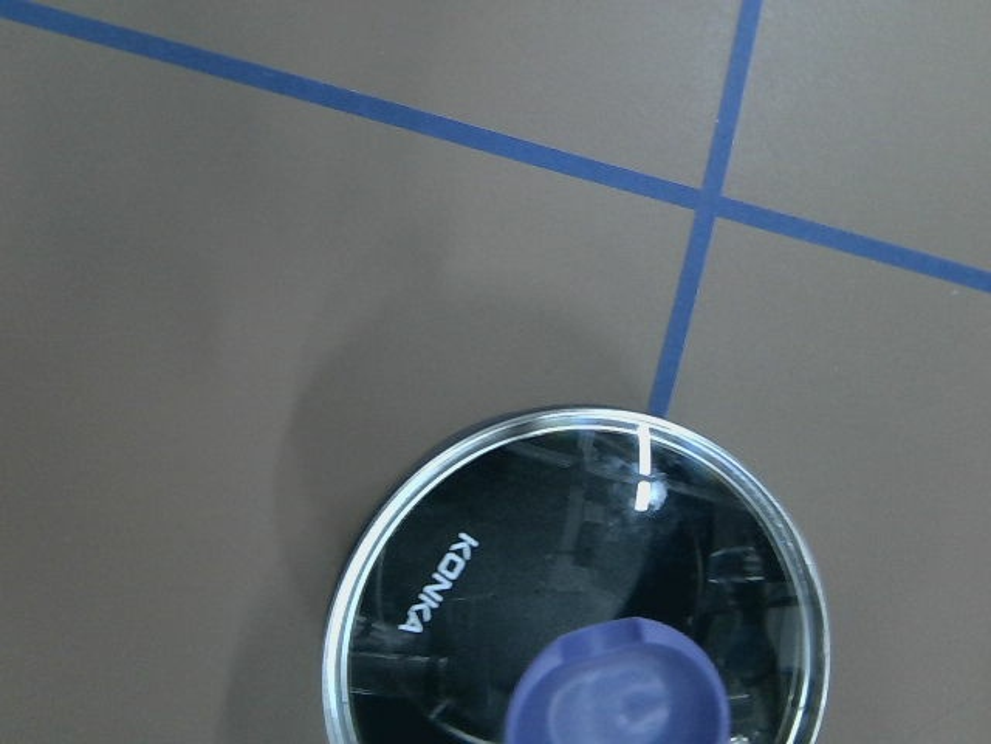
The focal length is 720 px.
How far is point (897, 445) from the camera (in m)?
0.352
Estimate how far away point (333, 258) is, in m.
0.324
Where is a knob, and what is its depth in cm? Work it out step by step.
Position in the image: (620, 688)
Edge pixels: (521, 680), (722, 680)
Size in pixels = 722 - 521 = 201 px
Actual size ≈ 5.7 cm
Depth = focal length * actual size / size in pixels = 720 * 5.7 / 201 = 20.4 cm
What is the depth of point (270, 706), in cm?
32.2
